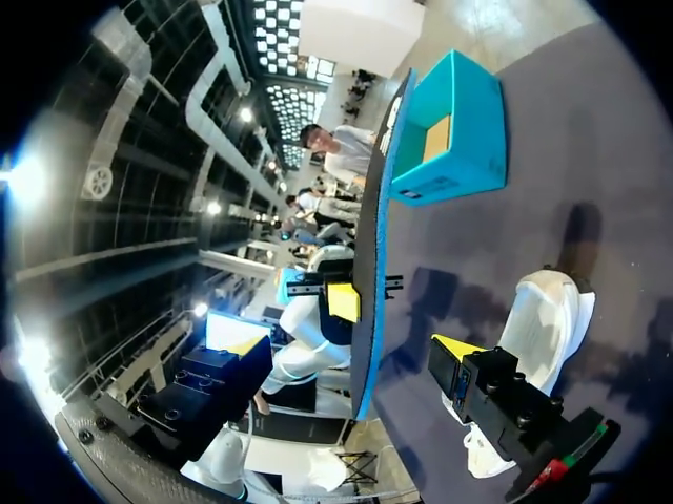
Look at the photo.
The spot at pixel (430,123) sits 0.59 metres from the camera.
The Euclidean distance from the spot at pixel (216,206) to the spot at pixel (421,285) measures 6.86 metres.
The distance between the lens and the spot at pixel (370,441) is 1.85 metres.
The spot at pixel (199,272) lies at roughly 5.36 metres from the camera.
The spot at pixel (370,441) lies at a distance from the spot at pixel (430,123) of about 2.80 metres.
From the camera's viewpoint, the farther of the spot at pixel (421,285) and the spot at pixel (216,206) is the spot at pixel (216,206).
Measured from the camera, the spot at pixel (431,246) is 0.53 metres away.
